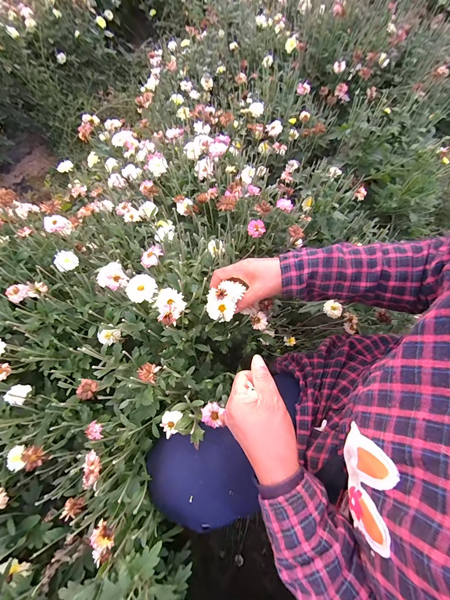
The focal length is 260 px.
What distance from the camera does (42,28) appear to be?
106.8 centimetres

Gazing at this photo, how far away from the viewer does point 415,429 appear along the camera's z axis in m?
0.182

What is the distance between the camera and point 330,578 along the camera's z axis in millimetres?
210

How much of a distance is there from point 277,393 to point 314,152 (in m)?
0.814

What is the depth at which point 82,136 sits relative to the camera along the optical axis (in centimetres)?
65.8

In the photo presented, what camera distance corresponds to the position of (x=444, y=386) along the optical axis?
0.179 meters

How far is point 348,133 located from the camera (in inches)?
25.28

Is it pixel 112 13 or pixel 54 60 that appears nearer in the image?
pixel 54 60

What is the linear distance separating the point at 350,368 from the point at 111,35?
1.722 metres

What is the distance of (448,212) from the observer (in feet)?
3.046

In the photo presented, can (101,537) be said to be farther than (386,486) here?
Yes

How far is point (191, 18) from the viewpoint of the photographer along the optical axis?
1.289 m

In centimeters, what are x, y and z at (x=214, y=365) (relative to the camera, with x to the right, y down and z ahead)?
(-1.8, 11.3, 43.9)

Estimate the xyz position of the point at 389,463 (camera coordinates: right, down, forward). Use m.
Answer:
(0.121, 0.120, 0.188)

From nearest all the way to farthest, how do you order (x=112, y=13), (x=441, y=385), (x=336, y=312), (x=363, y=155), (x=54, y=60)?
(x=441, y=385) → (x=336, y=312) → (x=363, y=155) → (x=54, y=60) → (x=112, y=13)

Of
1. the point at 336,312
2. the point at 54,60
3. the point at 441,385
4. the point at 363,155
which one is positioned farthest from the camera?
the point at 54,60

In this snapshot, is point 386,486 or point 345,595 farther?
point 345,595

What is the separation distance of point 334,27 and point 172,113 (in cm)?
53.7

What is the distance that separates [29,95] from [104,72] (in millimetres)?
386

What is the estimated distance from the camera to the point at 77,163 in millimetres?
1152

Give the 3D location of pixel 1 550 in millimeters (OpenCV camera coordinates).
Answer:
(-305, 342, 349)

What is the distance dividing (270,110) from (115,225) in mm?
546

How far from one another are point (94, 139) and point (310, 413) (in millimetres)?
843
